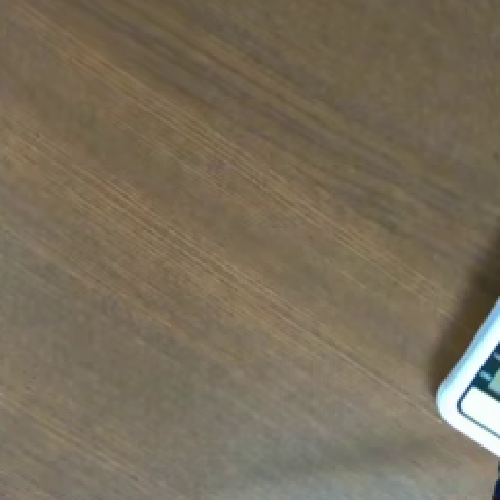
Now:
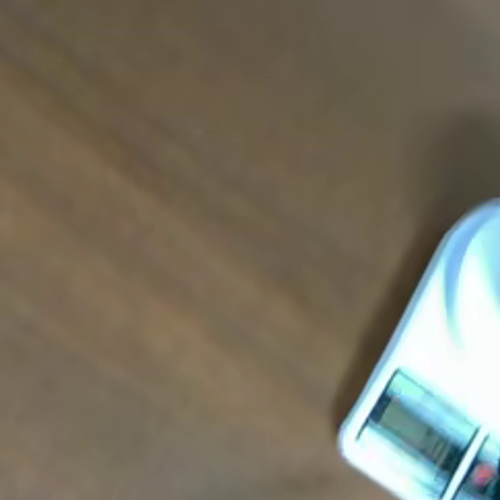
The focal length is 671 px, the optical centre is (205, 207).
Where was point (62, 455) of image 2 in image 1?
[97, 415]
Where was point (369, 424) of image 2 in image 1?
[479, 382]
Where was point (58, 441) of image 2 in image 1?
[92, 400]
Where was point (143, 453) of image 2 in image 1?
[190, 413]
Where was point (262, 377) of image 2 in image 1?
[337, 324]
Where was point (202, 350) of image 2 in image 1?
[260, 294]
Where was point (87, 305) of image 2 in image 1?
[117, 245]
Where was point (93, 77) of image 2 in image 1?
out of view
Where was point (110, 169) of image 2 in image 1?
[136, 76]
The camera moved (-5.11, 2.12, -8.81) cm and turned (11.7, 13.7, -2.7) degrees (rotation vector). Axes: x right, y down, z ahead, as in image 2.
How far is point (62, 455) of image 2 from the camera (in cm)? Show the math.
Match in image 1: (97, 415)
Lens distortion: small
With the camera's turn undone = (97, 415) rotated by (-11.7, -13.7, 2.7) degrees = (-113, 592)
Shift in x = -113 − 62 = -175 px
Pixels from centre = -113 − 205 = -318 px
Depth = (focal length × move right − pixels from centre × move ahead) / shift = (671 × (-5.11) − (-318) × (-8.81)) / (-175) = (-3428.81 − 2801.58) / (-175) = -6230.39 / (-175) = 35.6 cm
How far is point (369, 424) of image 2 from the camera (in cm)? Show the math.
Match in image 1: (479, 382)
Lens distortion: small
With the camera's turn undone = (479, 382) rotated by (-11.7, -13.7, 2.7) degrees = (307, 531)
Shift in y = 531 − 424 = 107 px
Pixels from centre = 531 − 207 = 324 px
Depth = (focal length × move down − pixels from centre × move ahead) / shift = (671 × 2.12 − 324 × (-8.81)) / 107 = (1422.52 − (-2854.44)) / 107 = 4276.96 / 107 = 40.0 cm
